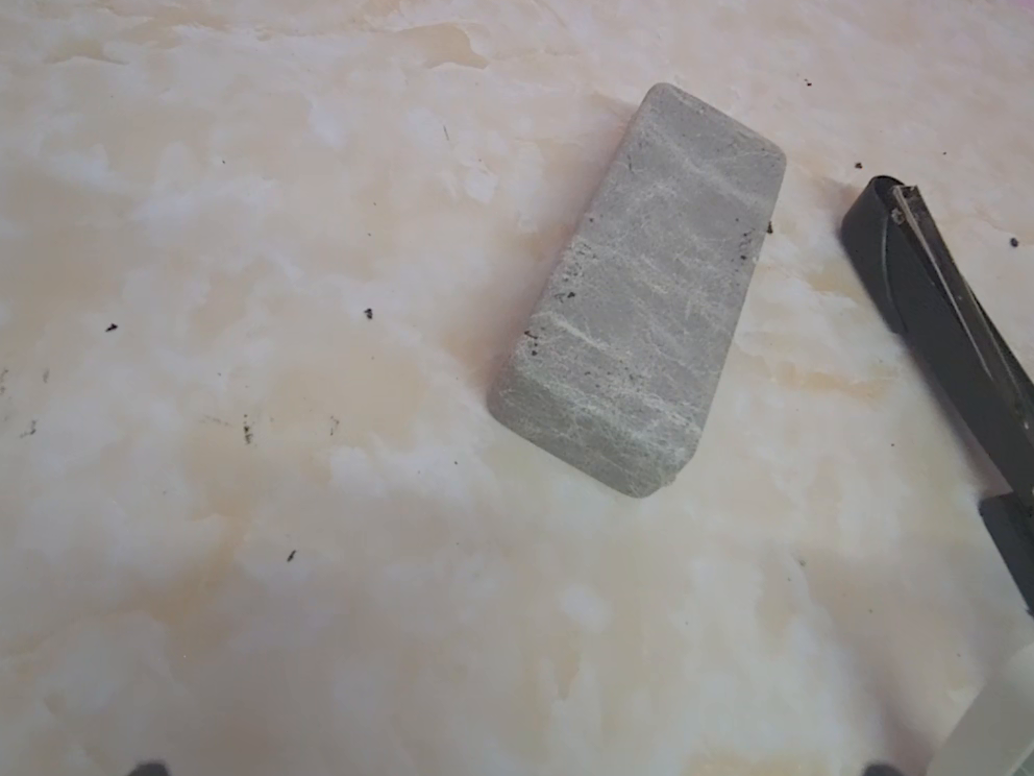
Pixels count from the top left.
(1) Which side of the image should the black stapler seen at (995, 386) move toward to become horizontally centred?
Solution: Left.
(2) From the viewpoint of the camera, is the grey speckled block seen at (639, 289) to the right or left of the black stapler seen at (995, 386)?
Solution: Left.
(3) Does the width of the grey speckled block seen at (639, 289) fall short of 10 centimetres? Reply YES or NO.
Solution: YES.
